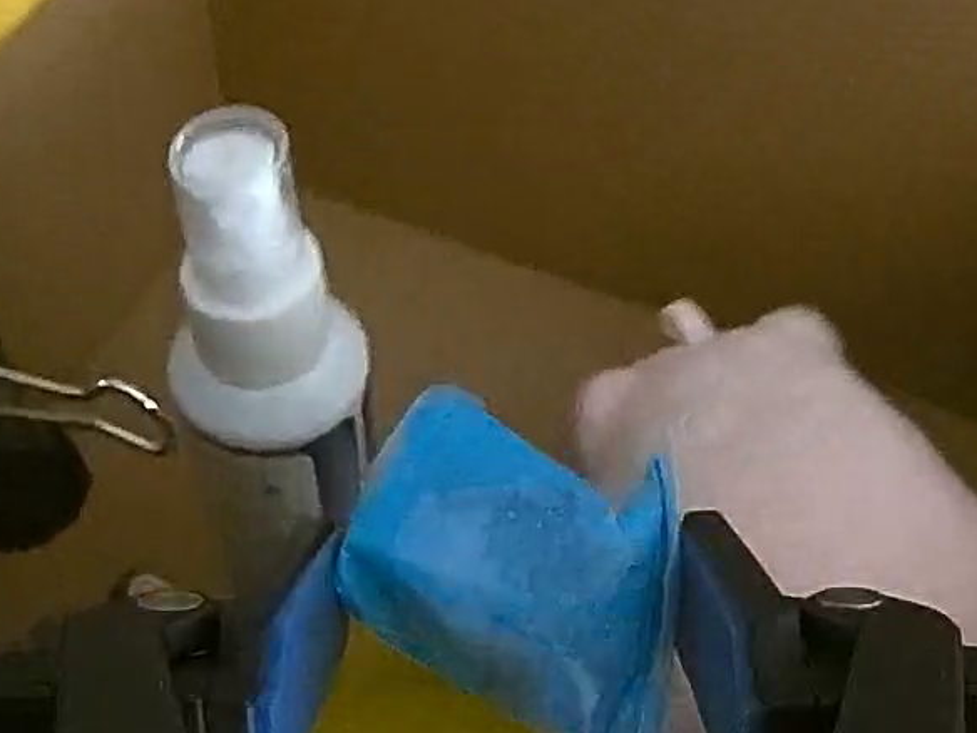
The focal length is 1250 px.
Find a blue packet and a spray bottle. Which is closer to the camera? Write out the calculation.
Blue packet: pixel (487, 556), depth ~ 13.0 cm
Spray bottle: pixel (273, 360), depth ~ 18.6 cm
Comparison: 13.0 < 18.6
Closer to the camera: blue packet
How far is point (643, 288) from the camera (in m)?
0.301
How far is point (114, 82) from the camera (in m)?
0.264
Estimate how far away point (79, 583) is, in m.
0.252
